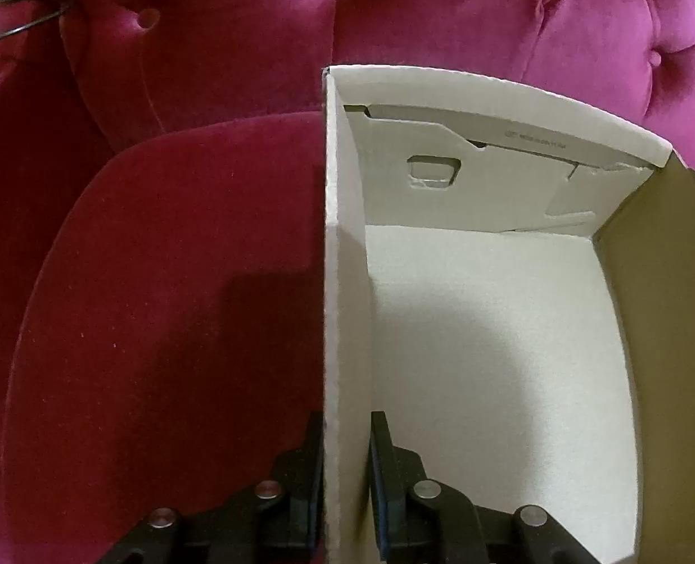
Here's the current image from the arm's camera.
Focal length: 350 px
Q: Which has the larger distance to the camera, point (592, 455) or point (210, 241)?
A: point (210, 241)
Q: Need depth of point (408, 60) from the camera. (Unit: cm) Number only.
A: 27.1
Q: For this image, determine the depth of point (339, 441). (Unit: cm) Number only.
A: 6.8
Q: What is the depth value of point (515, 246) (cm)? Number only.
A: 22.2
